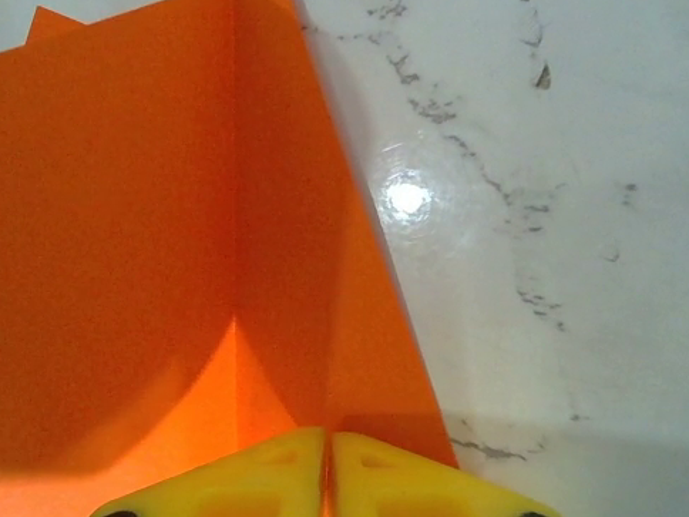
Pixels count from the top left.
1. How far does the paper plane located at x=88, y=224 lie from the point of view of this shot?
It's 7.8 centimetres away.
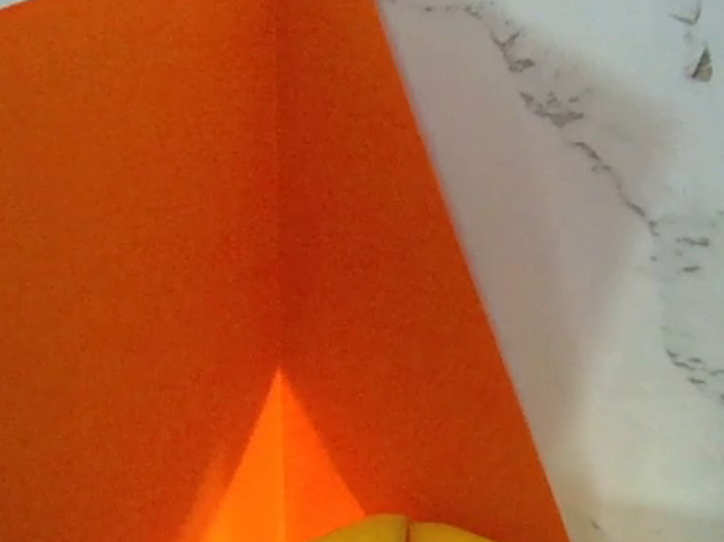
2. How far does the creased paper plane located at x=90, y=285 lie from the point of view of this shot?
It's 8.1 centimetres away.
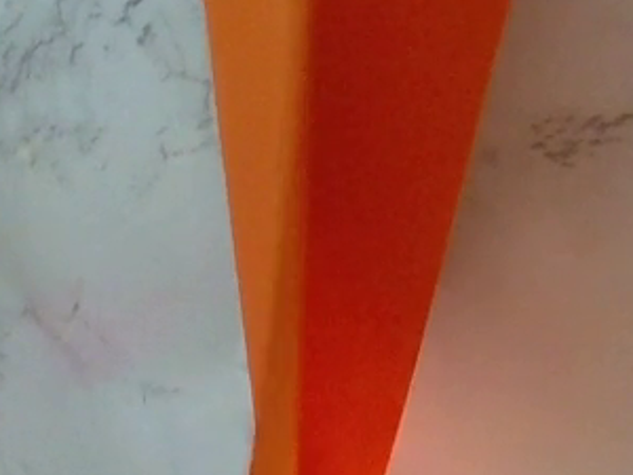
3. How far does the point at x=372, y=241 lie from the point of view of this shot?
It's 12.4 centimetres away.
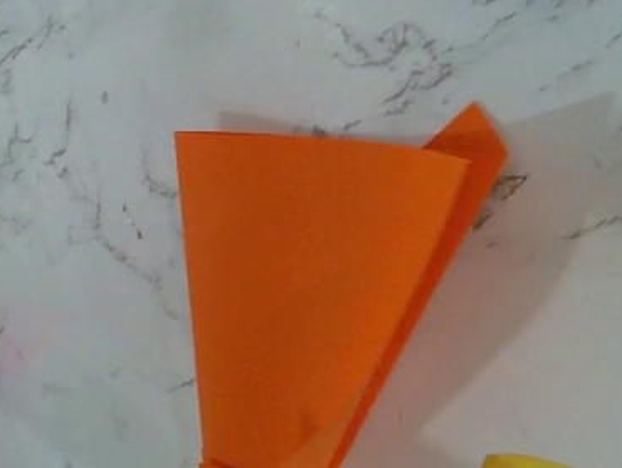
4. How far does the paper located at x=296, y=308 lie from the point of view of this shot?
It's 16.7 centimetres away.
